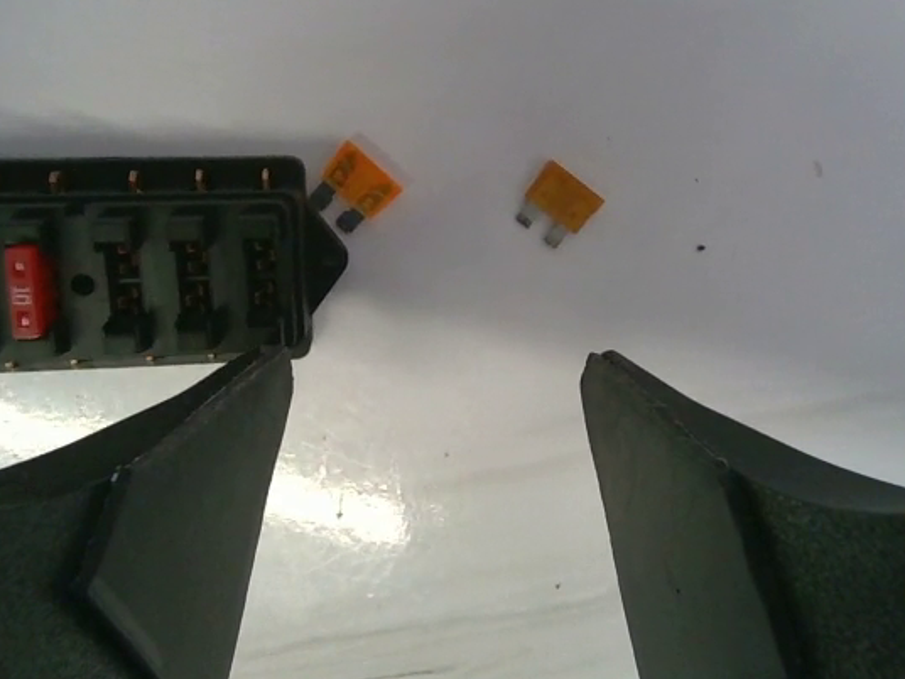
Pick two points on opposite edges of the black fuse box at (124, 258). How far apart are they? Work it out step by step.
Physical size: about 4.8 cm
Edge pixels: (123, 160), (126, 363)
Size in pixels = sqrt((126 - 123)^2 + (363 - 160)^2) = 203 px
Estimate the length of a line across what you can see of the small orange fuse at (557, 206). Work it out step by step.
Physical size: about 1.8 cm
Edge pixels: (530, 186), (581, 225)
Size in pixels = sqrt((581 - 530)^2 + (225 - 186)^2) = 64 px
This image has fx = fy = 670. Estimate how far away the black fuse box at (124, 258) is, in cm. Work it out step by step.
Depth = focal length * physical size / size in pixels = 670 * 4.8 / 203 = 15.8 cm
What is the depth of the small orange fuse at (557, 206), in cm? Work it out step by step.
Depth = focal length * physical size / size in pixels = 670 * 1.8 / 64 = 18.8 cm
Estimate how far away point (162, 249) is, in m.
0.15
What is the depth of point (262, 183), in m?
0.16
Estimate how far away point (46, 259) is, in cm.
15.0
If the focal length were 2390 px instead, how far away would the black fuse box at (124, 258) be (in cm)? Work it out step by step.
Depth = focal length * physical size / size in pixels = 2390 * 4.8 / 203 = 56.5 cm
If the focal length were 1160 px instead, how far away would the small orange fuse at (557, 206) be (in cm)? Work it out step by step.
Depth = focal length * physical size / size in pixels = 1160 * 1.8 / 64 = 32.6 cm
